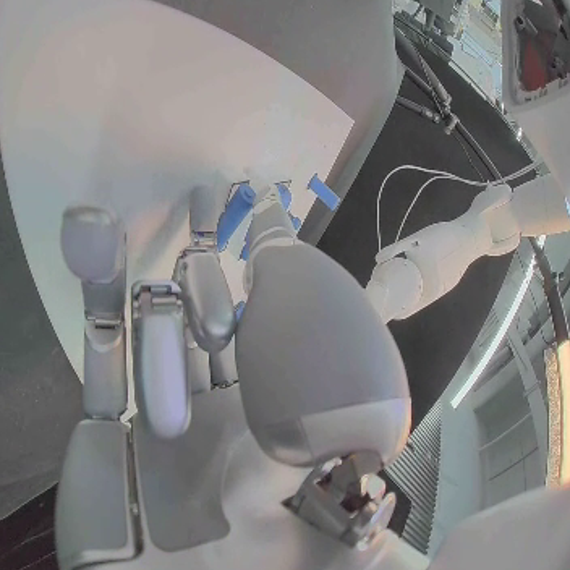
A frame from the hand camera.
[INFO] line length the point at (135, 266) to the point at (201, 29) (inches): 4.2
[INFO] the point at (135, 266) camera depth (inches): 4.2
[INFO] depth to the point at (415, 381) (inches): 42.0
[INFO] farther item, the point at (413, 55) vs the point at (161, 240): point at (413, 55)
